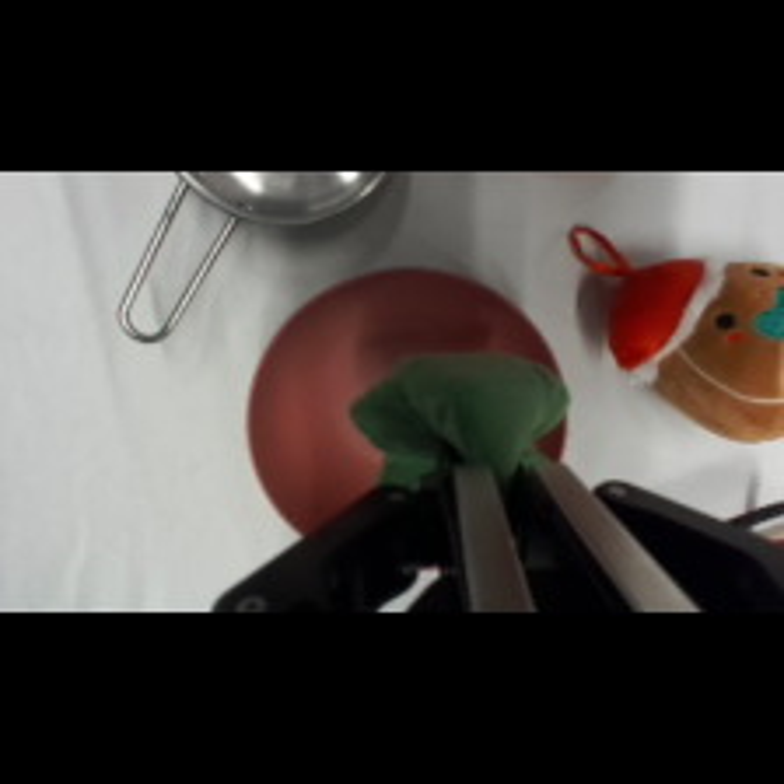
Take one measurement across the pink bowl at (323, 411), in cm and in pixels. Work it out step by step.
True size ≈ 15.6 cm
Edges: (252, 454), (499, 294)
Apparent size = √((499 - 252)² + (454 - 294)²) = 294 px
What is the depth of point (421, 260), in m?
0.27
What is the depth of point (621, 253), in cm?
24.8
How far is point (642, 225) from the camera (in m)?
0.27
